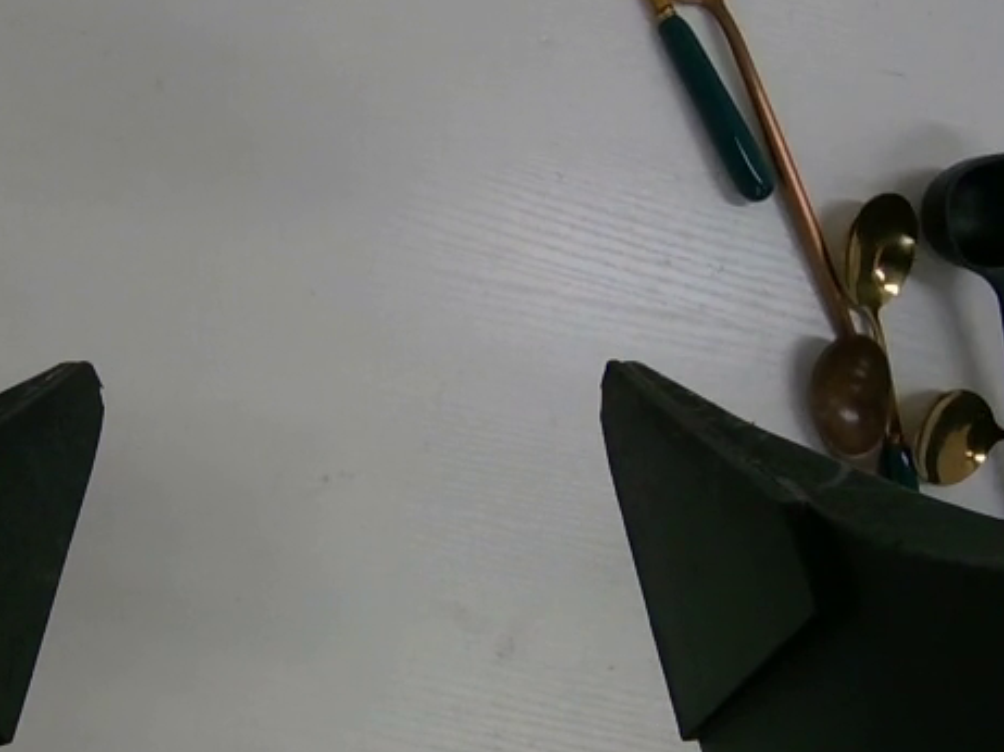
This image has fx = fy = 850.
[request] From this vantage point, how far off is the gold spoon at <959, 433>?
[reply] About 33.5 cm
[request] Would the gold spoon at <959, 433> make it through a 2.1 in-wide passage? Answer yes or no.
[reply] Yes
